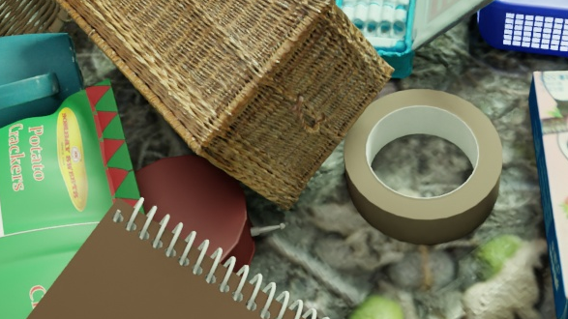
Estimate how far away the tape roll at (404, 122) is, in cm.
54.5
